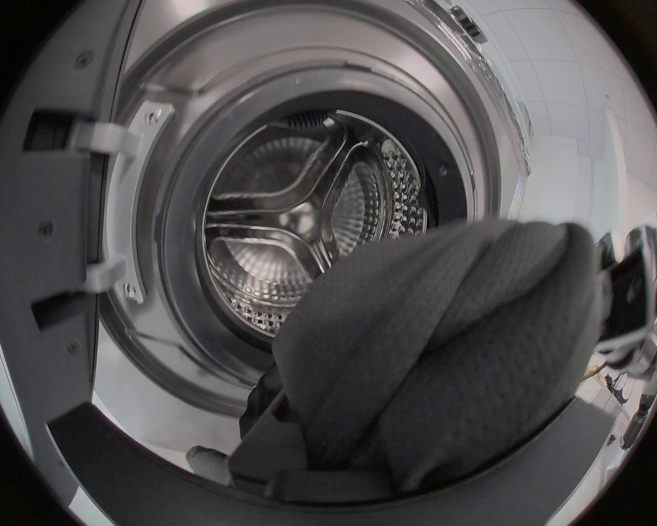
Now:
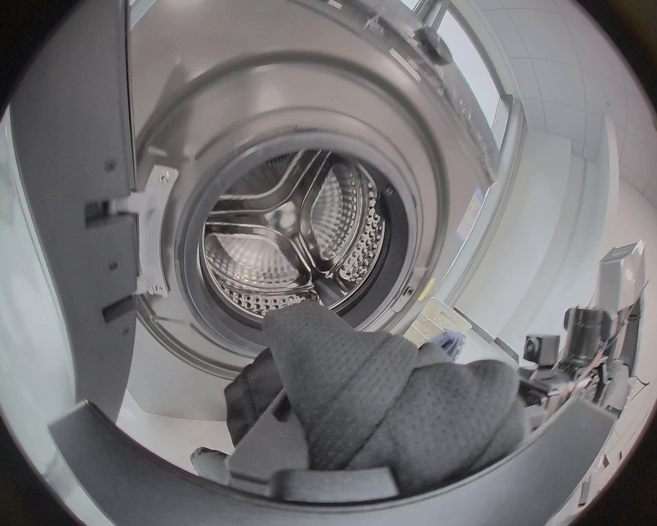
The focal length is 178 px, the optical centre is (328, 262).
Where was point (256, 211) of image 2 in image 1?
[270, 211]
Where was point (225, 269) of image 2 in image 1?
[233, 280]
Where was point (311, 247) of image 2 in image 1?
[331, 256]
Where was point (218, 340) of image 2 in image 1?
[216, 369]
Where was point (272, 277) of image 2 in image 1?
[286, 291]
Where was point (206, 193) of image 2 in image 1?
[209, 130]
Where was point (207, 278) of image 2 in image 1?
[205, 283]
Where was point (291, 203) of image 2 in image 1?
[309, 205]
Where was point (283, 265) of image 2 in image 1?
[299, 277]
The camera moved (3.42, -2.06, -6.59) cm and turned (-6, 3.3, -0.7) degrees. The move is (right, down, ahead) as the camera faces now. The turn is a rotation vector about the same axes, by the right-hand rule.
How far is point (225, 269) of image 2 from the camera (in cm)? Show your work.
Same point in image 1: (233, 280)
Lens distortion: too large to triangulate
Depth by eye ≈ 43.8 cm
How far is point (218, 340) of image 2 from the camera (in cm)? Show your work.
Same point in image 1: (216, 369)
Lens distortion: too large to triangulate
Depth by eye ≈ 20.2 cm
